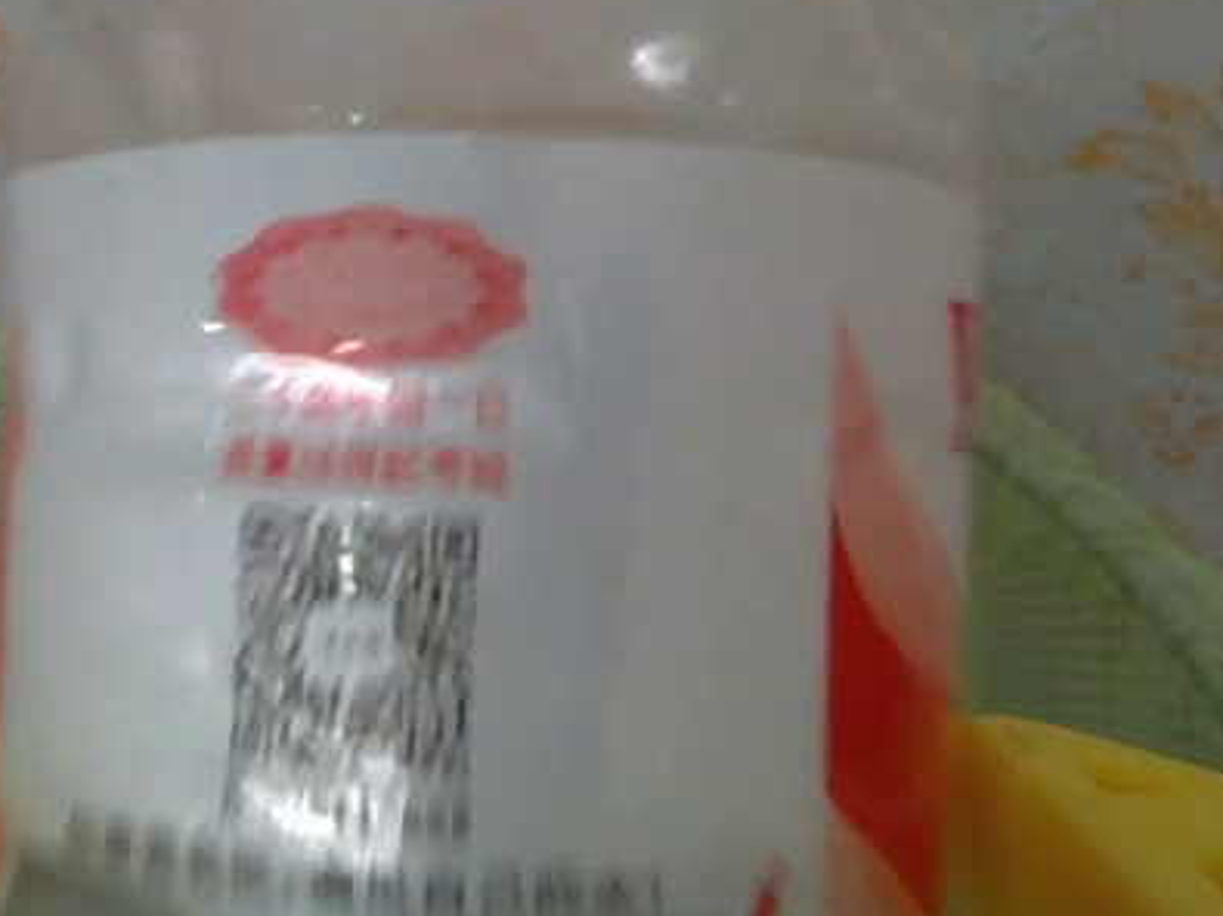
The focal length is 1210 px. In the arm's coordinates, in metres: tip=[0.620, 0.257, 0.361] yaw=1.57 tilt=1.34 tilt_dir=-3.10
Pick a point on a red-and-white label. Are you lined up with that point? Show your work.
Red-and-white label: pixel (484, 527)
Spot straight below the gripper: (519, 773)
Error right in the picture ≈ 0.005 m (measured in the arm's xy plane; from this camera angle, the point appears left of the landing spot)
Error up in the picture ≈ -0.008 m (measured in the arm's xy plane; from this camera angle, the point appears above the landing spot)
Picture right, in the arm's axes = (cos(yaw), sin(yaw)) = (cos(1.57), sin(1.57)) = (0.001, 1.000)
Picture up, in the arm's axes = (-sin(yaw), cos(yaw)) = (-1.000, 0.001)
Move = error right × picture right + error up × picture up = 0.005 × (0.001, 1.000) + (-0.008) × (-1.000, 0.001) = (0.008, 0.005) m
New position = tip + move = (0.620, 0.257) + (0.008, 0.005) = (0.628, 0.262) m
Distance to move = √(0.008² + 0.005²) = 0.009 m
Lined up (within 0.02 m)? 0.009 < 0.02, so yes
